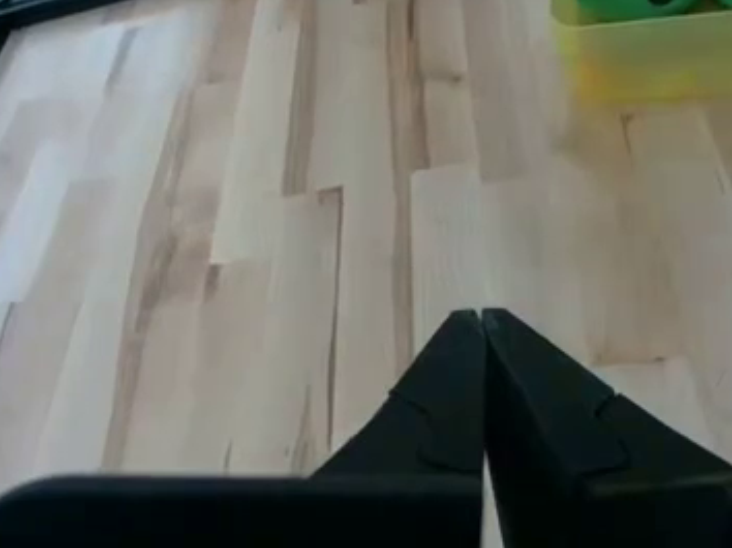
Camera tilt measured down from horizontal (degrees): 54
